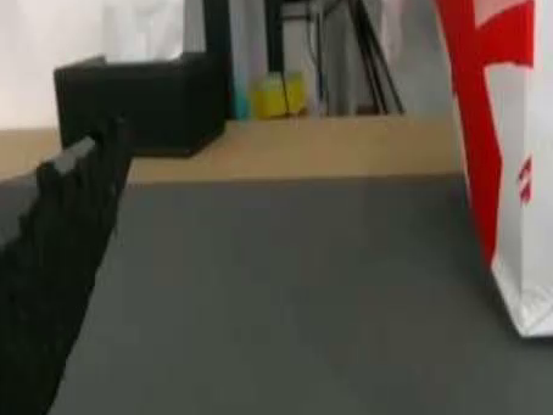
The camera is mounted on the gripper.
So how far is the spot at pixel (169, 185) from the spot at pixel (196, 272) (millimeters)? No need to be exact.
Answer: 214 millimetres
So how far is the spot at pixel (129, 100) from the spot at pixel (235, 355) (millimeters)? No need to be exact.
Answer: 471 millimetres
So how far is the spot at pixel (7, 239) from the spot at pixel (118, 157) (millimeters)? No need to be exact.
Answer: 34 millimetres
Quick one: how much further out is the spot at pixel (169, 185) than the spot at pixel (118, 157) (millimeters)? No need to be exact.
Answer: 604 millimetres
Distance of the spot at pixel (129, 100) from the lens (millimeters)? No need to be exact.
Answer: 817 millimetres
If I'm looking through this camera, how far away is the spot at pixel (191, 152) (millimeters)? No need to be exact.
Answer: 812 millimetres
